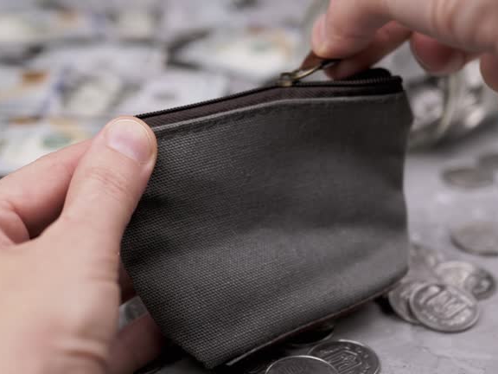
1. Does the width of the small change purse at (271, 212) exceed 17 centimetres? Answer yes or no.
No
2. How long is it, the silver coin at (444, 307), in cm? Digits only.
2.6
3. How far apart are the silver coin at (444, 307) and the zipper slider at (303, 73) in real space, point to point, in cm? Digits only.
10.1
4. distance camera the silver coin at (444, 307)
Measure in cm. Digits only.
35.1
